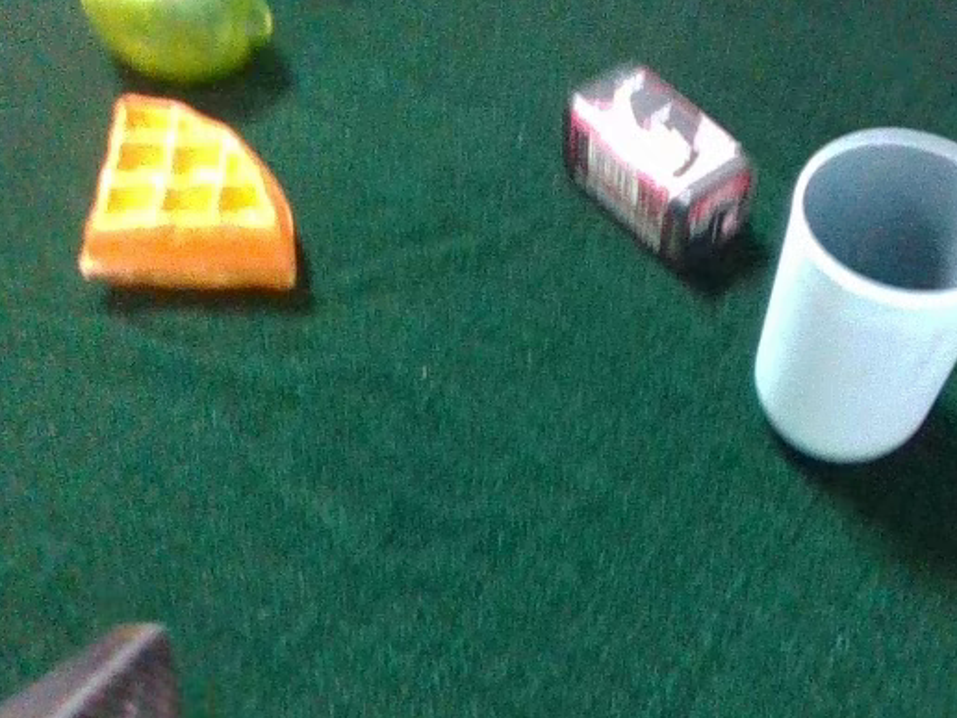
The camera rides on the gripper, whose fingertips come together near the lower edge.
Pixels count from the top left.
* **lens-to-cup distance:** 40.3 cm
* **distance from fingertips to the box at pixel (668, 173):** 36.1 cm
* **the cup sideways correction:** 11.7 cm to the right
